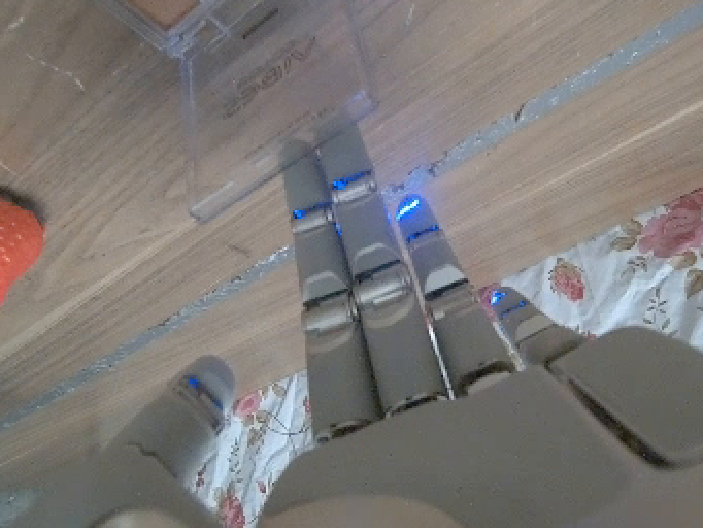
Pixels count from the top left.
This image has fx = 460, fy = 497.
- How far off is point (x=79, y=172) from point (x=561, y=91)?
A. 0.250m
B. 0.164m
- A
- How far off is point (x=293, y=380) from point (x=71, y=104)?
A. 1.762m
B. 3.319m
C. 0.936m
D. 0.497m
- D
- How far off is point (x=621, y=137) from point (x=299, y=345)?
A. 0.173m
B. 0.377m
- B
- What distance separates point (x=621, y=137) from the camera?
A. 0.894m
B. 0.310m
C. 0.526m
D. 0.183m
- B
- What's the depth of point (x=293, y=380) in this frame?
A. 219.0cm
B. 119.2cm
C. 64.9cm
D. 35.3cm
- C
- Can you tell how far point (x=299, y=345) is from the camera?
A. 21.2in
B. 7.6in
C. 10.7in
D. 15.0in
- A
